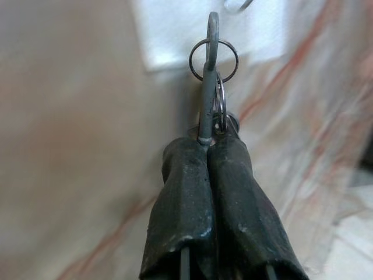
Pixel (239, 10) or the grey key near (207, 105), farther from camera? pixel (239, 10)
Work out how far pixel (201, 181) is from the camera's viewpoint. 6.5 centimeters
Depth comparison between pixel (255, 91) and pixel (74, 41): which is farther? pixel (255, 91)
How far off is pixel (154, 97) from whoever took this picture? 11.1 centimeters
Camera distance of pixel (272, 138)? 20.9 centimeters
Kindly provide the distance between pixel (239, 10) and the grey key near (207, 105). 6.5 centimeters
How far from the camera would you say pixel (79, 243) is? 11.7 centimeters
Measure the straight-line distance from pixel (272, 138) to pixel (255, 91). 6.2 centimeters
